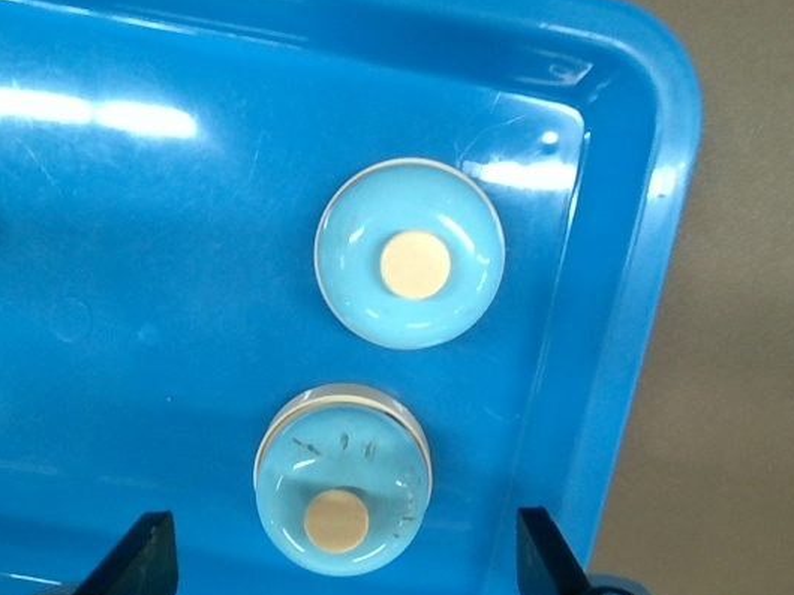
Relative to the camera, the blue tray at (656, 246) sits at a depth of 175mm.
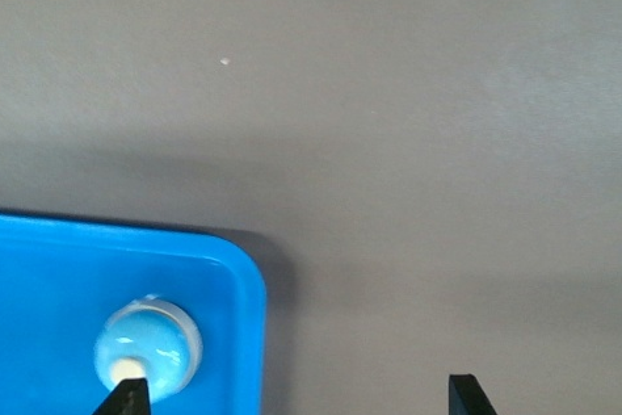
Relative to the camera, the bell sits at a depth of 306mm.
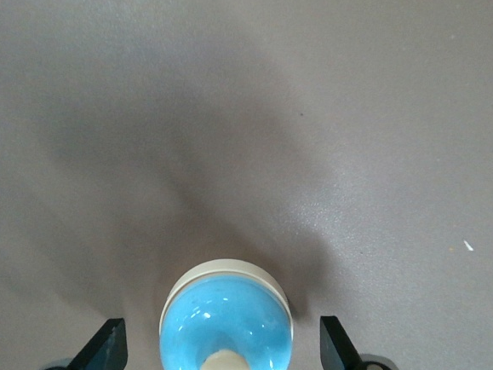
Relative to the camera, the blue bell sits at a depth of 121mm.
